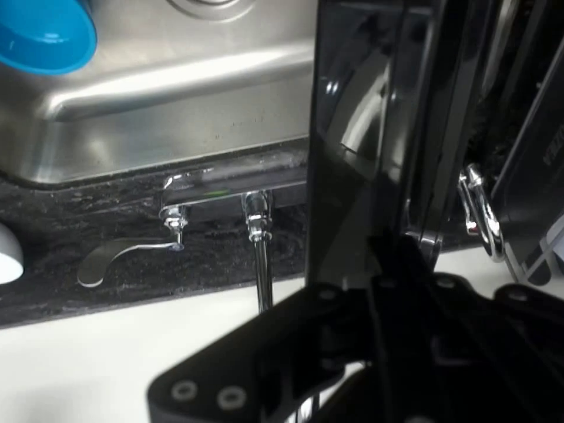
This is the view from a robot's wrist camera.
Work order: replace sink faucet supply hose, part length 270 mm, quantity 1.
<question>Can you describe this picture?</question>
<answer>A close view from above shows a stainless steel sink with a blue item in it, a chrome faucet on a dark marbled counter, and black gripper parts in front.</answer>
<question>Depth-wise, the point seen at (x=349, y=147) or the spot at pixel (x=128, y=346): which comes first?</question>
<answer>The point seen at (x=349, y=147).</answer>
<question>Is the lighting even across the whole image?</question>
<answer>No, the left side is bright with glare on the metal, while the lower right is very dark.</answer>
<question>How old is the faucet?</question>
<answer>The photo can't show its age.</answer>
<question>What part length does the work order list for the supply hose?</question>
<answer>The work order lists a length of 270 mm.</answer>
